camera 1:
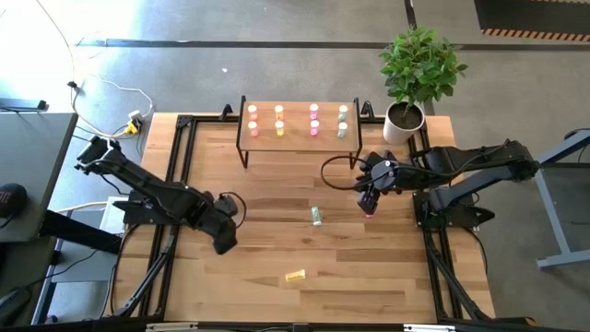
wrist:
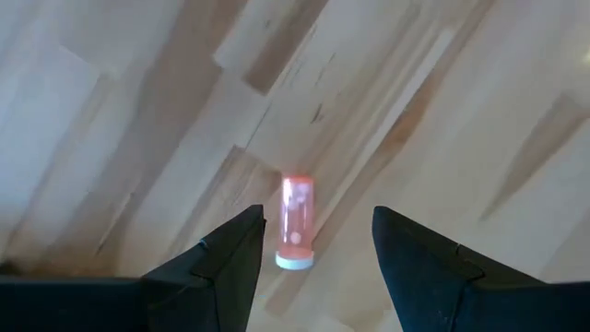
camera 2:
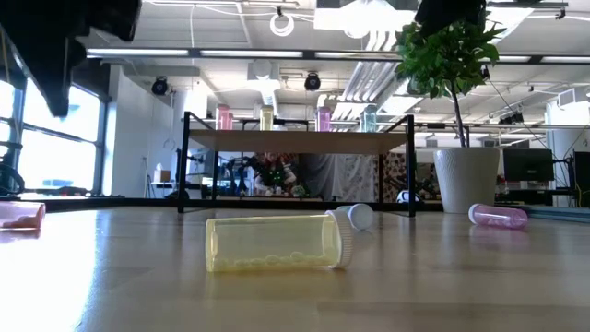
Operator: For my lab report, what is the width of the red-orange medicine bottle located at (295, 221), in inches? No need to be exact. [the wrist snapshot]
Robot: 1 inch
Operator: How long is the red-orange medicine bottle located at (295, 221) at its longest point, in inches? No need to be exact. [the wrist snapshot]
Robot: 3 inches
